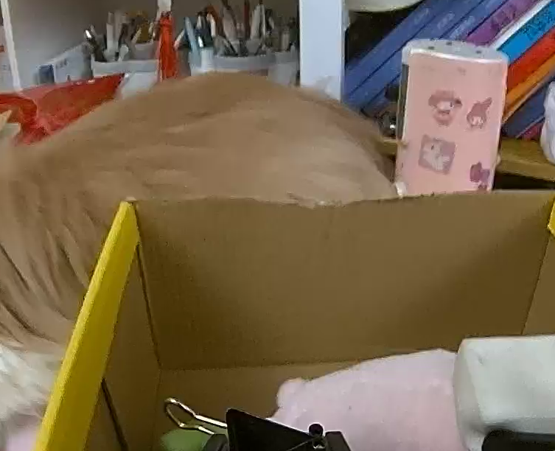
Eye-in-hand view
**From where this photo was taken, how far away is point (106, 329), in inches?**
8.2 in, roughly.

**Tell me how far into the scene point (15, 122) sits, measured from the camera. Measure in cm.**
It's 55.9 cm away.

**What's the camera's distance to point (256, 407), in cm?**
Roughly 30.0 cm.

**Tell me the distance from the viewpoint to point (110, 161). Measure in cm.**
Close to 36.3 cm.

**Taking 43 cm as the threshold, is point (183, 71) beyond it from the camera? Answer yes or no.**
yes

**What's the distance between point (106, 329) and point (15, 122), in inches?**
I get 17.5 in.

